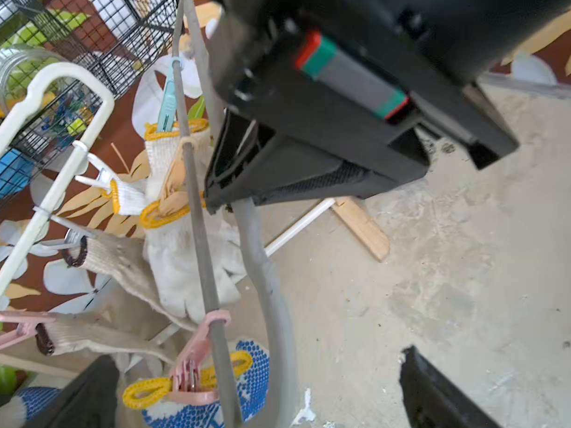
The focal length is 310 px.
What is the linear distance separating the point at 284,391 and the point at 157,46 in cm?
54.0

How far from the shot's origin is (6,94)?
280mm

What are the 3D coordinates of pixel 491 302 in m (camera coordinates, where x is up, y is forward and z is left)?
(-0.095, 0.391, -0.238)

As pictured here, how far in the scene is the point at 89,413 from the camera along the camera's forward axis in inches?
3.11

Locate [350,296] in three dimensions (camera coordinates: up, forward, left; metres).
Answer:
(-0.103, 0.438, -0.086)

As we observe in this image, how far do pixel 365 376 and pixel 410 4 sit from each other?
40.6 centimetres

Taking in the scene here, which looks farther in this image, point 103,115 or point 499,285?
point 499,285

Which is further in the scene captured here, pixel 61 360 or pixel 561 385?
pixel 61 360

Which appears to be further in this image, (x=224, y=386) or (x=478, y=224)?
(x=478, y=224)

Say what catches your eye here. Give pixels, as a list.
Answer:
- grey hanger (275, 307)
- cream hanger (9, 264)

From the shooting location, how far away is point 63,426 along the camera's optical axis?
69 millimetres

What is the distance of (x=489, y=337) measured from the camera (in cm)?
37.6

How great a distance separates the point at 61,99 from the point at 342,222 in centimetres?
39.6

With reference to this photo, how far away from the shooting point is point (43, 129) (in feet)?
1.02

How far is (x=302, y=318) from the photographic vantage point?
0.44 metres

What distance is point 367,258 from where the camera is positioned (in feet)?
1.49

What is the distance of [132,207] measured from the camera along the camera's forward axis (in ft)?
1.11

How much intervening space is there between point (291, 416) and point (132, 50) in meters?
0.52
